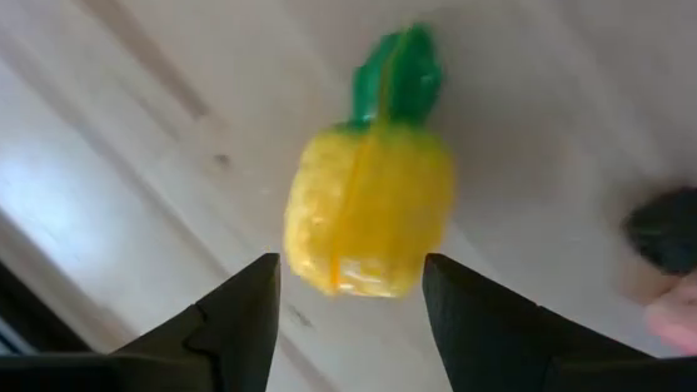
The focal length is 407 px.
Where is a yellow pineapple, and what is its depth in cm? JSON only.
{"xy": [371, 206], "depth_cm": 10.7}
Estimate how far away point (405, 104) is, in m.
0.113
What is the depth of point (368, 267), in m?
0.110
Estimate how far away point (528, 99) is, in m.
0.125
